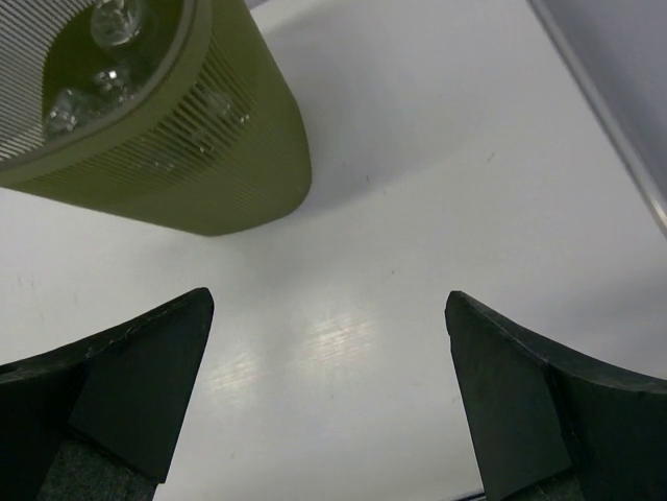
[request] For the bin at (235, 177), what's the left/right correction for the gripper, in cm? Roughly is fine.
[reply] Left 9 centimetres.
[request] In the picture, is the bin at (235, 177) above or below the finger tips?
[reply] Above.
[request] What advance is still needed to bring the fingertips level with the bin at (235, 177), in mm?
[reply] About 209 millimetres.
